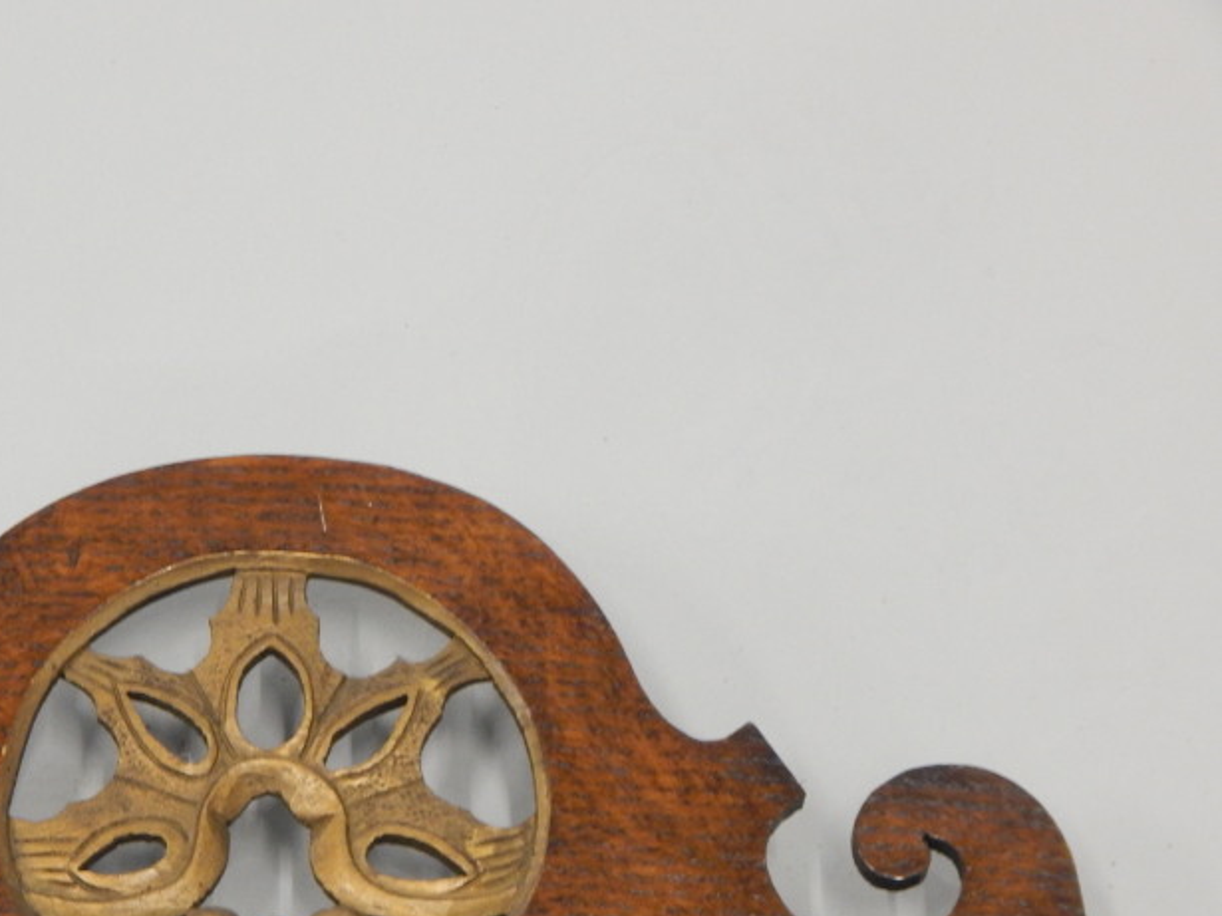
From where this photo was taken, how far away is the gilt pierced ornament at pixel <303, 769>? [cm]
76.8 centimetres.
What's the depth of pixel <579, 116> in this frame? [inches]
33.2 inches.
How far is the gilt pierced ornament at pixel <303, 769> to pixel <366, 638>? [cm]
4.5 centimetres.
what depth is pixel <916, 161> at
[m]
0.837 metres.
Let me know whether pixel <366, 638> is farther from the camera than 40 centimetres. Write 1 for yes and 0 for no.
1
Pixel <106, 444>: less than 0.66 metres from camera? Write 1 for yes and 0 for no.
0
